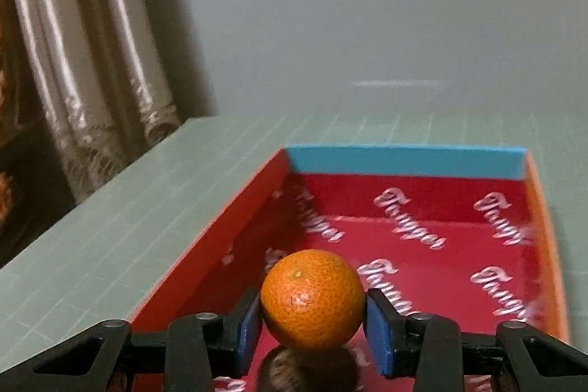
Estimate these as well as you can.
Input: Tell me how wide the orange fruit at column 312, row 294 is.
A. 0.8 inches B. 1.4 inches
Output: B
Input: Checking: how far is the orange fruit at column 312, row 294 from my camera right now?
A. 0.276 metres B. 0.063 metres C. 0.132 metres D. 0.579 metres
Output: C
